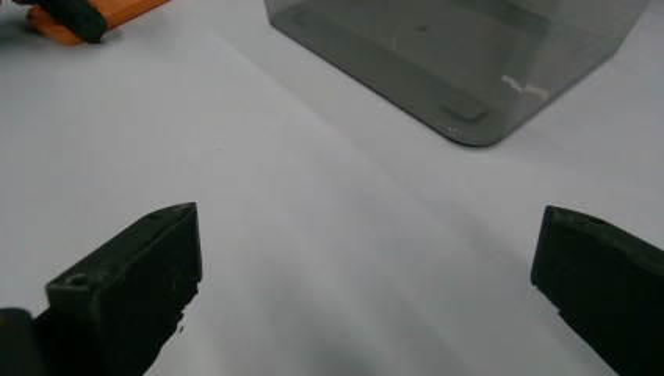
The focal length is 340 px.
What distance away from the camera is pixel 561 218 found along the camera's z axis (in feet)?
0.257

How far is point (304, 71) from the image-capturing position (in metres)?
0.244

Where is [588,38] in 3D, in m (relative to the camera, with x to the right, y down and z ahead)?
(0.141, -0.082, 0.185)

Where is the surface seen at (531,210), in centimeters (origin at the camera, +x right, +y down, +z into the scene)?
(9.4, 1.1, 16.0)

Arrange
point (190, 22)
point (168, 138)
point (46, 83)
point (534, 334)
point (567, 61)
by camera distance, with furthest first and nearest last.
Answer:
point (190, 22), point (46, 83), point (168, 138), point (567, 61), point (534, 334)

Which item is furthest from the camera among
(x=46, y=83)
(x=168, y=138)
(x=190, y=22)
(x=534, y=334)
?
(x=190, y=22)

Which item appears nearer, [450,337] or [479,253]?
[450,337]

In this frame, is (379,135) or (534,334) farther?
(379,135)

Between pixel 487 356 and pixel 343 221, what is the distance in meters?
0.079

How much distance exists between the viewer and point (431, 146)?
0.190m

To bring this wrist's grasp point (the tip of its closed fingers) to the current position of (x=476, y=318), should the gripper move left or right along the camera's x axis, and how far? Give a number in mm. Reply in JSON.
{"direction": "right", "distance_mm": 48}

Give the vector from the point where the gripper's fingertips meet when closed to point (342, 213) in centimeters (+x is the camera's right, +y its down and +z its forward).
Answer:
(-0.4, 0.6, 5.5)

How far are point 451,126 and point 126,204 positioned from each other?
0.185 m

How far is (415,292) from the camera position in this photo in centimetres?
14.0

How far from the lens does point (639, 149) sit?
17.8 cm

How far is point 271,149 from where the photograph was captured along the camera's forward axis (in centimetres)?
19.8

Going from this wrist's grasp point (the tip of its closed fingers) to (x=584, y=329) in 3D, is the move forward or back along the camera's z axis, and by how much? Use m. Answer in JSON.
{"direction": "back", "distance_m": 0.039}

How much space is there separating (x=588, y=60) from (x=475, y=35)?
0.260 feet

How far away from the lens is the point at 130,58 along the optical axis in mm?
278

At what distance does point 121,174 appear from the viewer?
0.196m

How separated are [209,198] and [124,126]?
97 millimetres

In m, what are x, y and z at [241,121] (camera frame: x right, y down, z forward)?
(-0.057, -0.042, 0.216)

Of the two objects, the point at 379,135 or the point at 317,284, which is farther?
the point at 379,135

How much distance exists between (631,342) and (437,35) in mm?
245

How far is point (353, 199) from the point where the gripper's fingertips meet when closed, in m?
0.059

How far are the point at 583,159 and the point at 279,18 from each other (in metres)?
0.252

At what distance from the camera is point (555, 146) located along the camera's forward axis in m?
0.183
